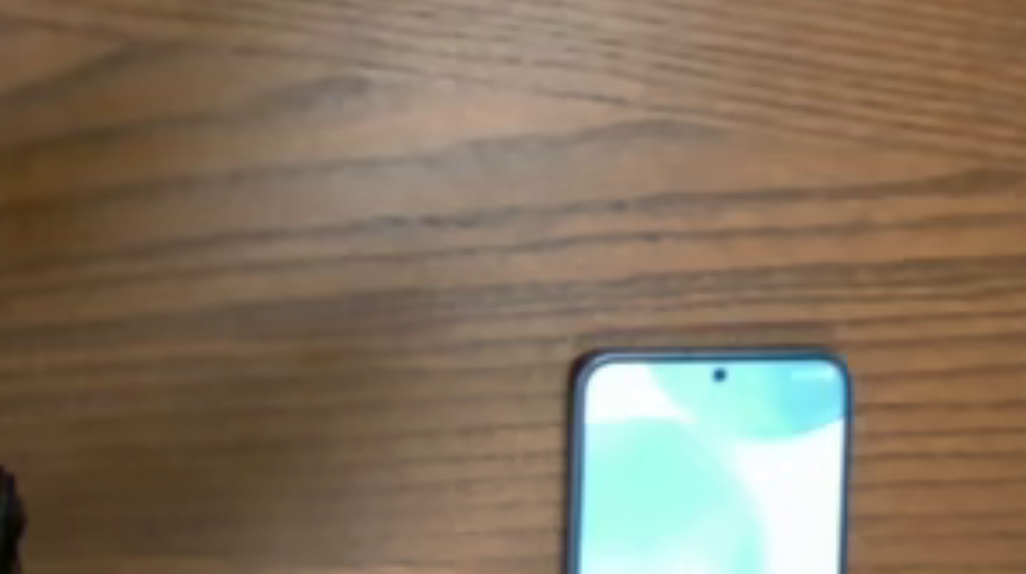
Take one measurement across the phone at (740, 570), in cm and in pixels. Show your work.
Actual size ~ 7.4 cm
Opposite edges: (569, 565), (842, 573)
Size in pixels = sqrt((842 - 569)**2 + (573 - 565)**2) = 273 px
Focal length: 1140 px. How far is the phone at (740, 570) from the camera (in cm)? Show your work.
Depth = focal length * actual size / size in pixels = 1140 * 7.4 / 273 = 30.9 cm
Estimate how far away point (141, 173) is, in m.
0.264
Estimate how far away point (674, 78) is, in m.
0.299
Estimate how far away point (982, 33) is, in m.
0.323
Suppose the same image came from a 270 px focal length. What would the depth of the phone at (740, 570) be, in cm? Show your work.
Depth = focal length * actual size / size in pixels = 270 * 7.4 / 273 = 7.3 cm
